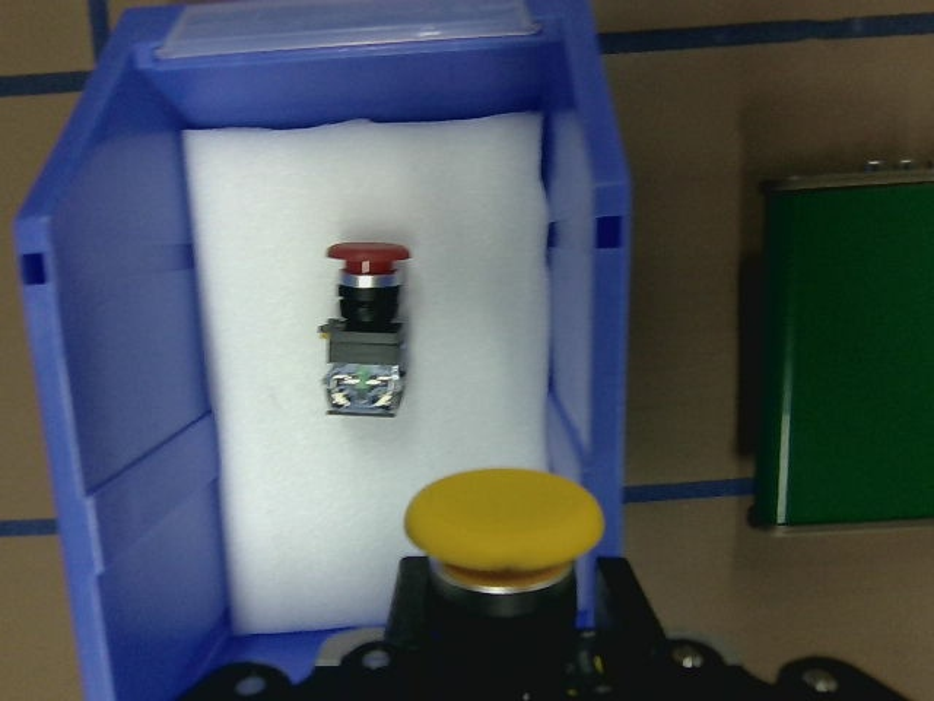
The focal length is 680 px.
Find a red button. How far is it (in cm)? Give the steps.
Location: (365, 259)
Edge pixels: (330, 258), (409, 258)
Apparent span = 409 - 330 = 79 px
True span ≈ 3.5 cm
Depth = focal length · true span / apparent span = 680 · 3.5 / 79 = 30.1 cm
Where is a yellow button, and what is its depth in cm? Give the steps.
Location: (504, 519)
Edge pixels: (406, 520), (603, 520)
Apparent span = 603 - 406 = 197 px
True span ≈ 3.9 cm
Depth = focal length · true span / apparent span = 680 · 3.9 / 197 = 13.5 cm
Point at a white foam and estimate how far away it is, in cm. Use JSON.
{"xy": [318, 485], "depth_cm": 35.0}
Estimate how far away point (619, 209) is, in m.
0.220
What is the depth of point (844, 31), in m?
0.340
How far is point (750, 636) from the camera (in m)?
0.399
